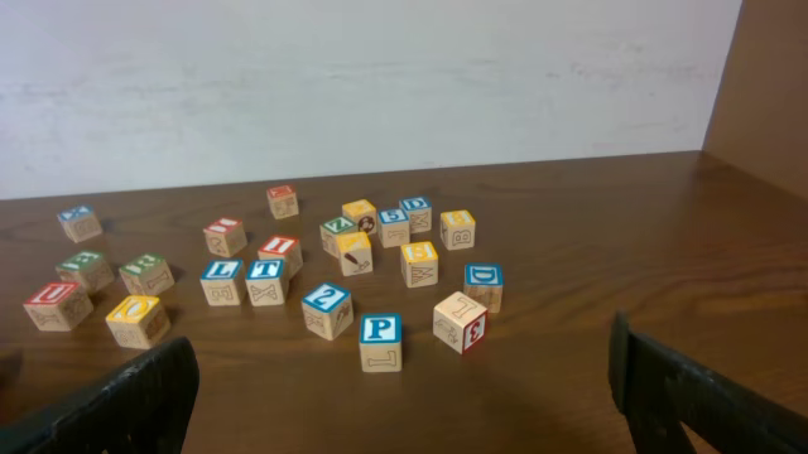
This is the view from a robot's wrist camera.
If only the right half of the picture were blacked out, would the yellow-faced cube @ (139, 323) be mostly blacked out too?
no

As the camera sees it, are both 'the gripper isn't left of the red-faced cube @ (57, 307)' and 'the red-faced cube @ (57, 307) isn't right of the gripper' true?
yes

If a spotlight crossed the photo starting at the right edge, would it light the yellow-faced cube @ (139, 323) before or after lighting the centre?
after

